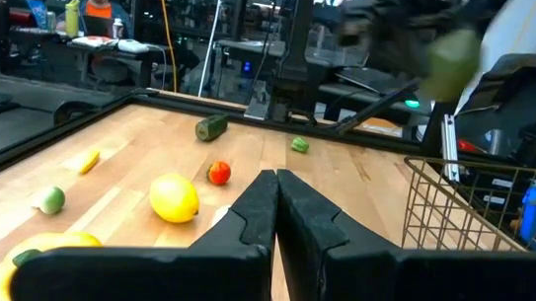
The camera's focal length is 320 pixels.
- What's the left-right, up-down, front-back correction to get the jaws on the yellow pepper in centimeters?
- Reaching the yellow pepper means the fingers travel 15.4 cm left, 9.5 cm down and 8.3 cm forward.
